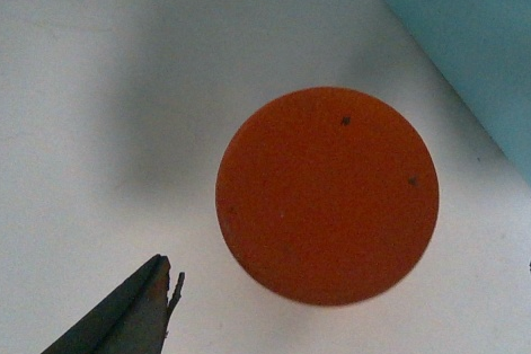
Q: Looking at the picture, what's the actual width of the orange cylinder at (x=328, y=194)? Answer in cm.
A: 4.3 centimetres
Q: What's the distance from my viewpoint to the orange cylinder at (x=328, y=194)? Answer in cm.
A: 8.5 centimetres
